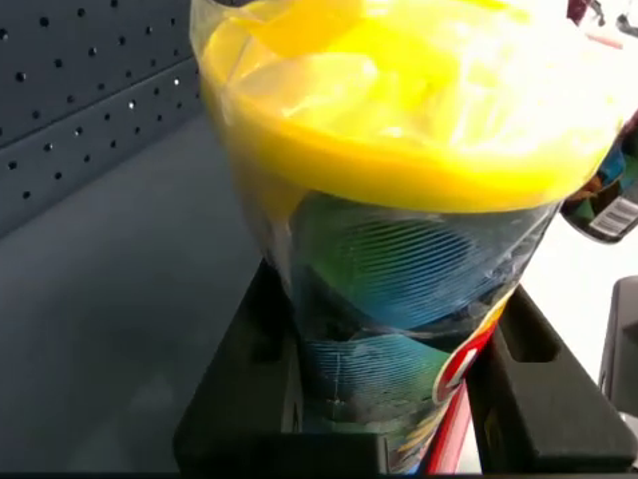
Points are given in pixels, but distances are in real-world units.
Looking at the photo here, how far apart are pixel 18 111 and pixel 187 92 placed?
14.9cm

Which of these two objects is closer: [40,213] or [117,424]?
[117,424]

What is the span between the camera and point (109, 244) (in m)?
0.300

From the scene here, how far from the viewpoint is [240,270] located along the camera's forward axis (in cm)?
29.5

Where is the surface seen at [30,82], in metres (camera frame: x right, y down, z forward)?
(-0.176, -0.096, 0.279)

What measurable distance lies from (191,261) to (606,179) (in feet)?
1.051

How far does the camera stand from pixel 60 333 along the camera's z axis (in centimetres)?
25.1

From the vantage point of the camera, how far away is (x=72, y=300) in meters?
0.267

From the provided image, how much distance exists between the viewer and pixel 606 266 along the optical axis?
0.577 metres

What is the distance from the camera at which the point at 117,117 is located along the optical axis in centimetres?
34.4

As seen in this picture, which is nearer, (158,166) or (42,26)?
(42,26)

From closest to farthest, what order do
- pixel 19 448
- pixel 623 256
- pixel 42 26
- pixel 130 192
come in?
pixel 19 448
pixel 42 26
pixel 130 192
pixel 623 256

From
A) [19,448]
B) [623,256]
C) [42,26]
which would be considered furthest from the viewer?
[623,256]

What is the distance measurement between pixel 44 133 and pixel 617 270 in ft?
2.157

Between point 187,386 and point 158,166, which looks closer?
point 187,386

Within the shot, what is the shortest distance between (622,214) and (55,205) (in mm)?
434

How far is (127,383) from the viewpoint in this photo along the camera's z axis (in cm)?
23.5

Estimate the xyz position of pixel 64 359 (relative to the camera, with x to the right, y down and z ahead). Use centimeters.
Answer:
(-13.6, 6.4, 24.1)

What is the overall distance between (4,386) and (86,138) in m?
0.177

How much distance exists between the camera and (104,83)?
0.324 m

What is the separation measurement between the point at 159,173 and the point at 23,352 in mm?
165

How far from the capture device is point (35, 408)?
0.222m

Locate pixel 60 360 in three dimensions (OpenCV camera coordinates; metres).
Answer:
(-0.137, 0.065, 0.240)
